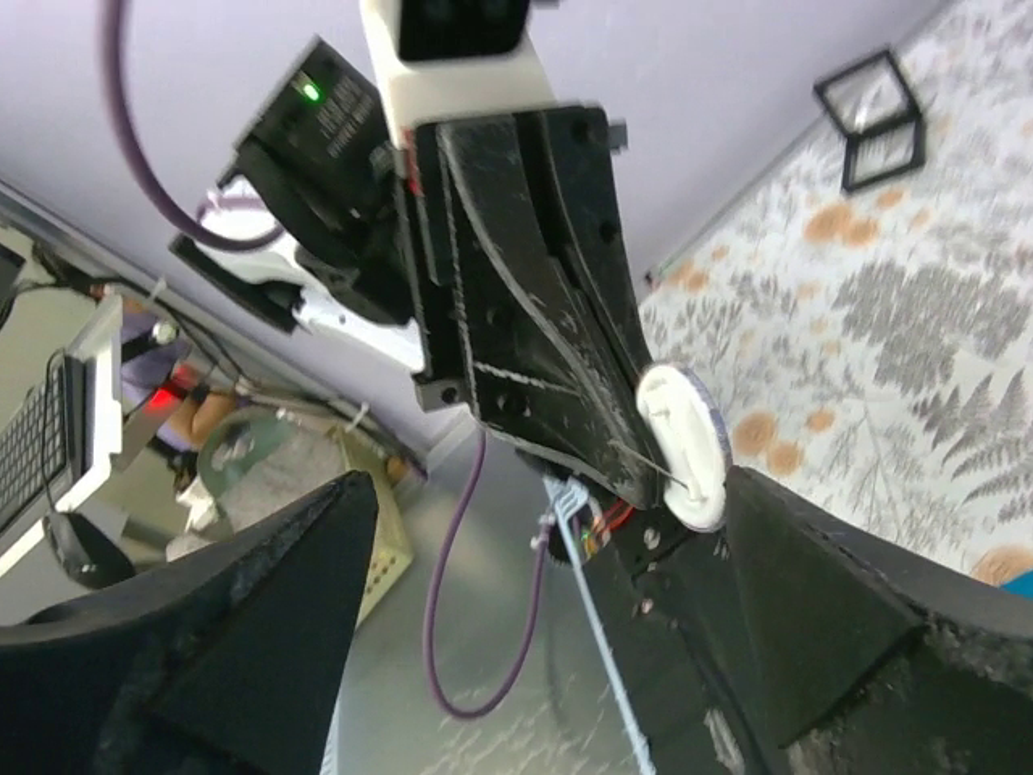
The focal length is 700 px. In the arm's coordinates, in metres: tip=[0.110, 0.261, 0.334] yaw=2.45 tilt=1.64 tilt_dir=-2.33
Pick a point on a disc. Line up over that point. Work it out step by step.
Disc: pixel (675, 404)
Where the gripper would land: below the picture
Error right in the picture ≈ 0.021 m
Error up in the picture ≈ 0.024 m
Picture right, in the arm's axes = (cos(yaw), sin(yaw)) = (cos(2.45), sin(2.45)) = (-0.770, 0.638)
Picture up, in the arm's axes = (-sin(yaw), cos(yaw)) = (-0.638, -0.770)
Move = error right × picture right + error up × picture up = 0.021 × (-0.770, 0.638) + 0.024 × (-0.638, -0.770) = (-0.031, -0.005) m
Target = tip + move = (0.110, 0.261) + (-0.031, -0.005) = (0.079, 0.256) m
Length of the move = √((-0.031)² + (-0.005)²) = 0.031 m
Lined up to begin with (within 0.02 m)? 0.031 ≥ 0.02, so no
